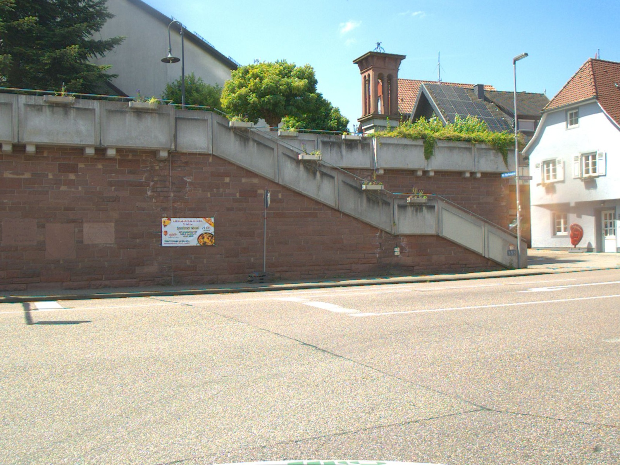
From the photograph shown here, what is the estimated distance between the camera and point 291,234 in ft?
70.7

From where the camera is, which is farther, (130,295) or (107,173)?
(107,173)

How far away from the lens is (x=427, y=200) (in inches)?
933

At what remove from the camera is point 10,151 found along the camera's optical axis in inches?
687

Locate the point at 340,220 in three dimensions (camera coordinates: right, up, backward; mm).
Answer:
(1076, 421, -22336)

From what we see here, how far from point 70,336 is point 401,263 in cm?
1598

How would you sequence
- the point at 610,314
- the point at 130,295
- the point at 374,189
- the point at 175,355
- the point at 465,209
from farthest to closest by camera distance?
the point at 465,209
the point at 374,189
the point at 130,295
the point at 610,314
the point at 175,355

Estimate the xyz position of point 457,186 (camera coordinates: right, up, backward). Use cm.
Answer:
(654, 197, -2788)

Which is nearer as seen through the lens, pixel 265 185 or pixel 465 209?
pixel 265 185

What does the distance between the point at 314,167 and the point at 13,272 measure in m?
10.0

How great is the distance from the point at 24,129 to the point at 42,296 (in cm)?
455

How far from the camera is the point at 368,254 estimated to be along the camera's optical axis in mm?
22755

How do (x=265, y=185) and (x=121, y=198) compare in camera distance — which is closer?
(x=121, y=198)

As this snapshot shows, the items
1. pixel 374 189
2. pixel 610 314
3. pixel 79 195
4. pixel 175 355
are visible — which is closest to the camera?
pixel 175 355

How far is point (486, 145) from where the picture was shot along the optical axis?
92.3ft

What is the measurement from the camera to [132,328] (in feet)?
32.5

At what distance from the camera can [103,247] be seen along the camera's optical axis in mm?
18891

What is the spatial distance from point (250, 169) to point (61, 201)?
236 inches

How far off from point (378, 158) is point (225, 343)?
60.5 feet

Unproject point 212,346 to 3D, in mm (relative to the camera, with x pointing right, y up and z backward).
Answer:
(-1275, -1414, -8153)

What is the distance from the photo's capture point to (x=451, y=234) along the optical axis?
2415cm

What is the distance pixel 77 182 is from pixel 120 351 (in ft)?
39.6

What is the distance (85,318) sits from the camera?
432 inches
